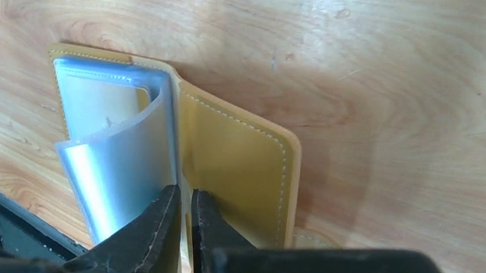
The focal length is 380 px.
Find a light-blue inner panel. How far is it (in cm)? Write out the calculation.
Pixel: (113, 169)
Endpoints: (57, 151), (176, 147)
Apparent size = sqrt((176 - 57)^2 + (151 - 147)^2) = 119 px
True size: about 4.5 cm
Distance from the camera = focal length * true size / apparent size = 380 * 4.5 / 119 = 14.4 cm
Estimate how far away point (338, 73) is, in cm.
12.2
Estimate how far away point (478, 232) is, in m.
0.12
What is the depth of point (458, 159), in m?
0.11
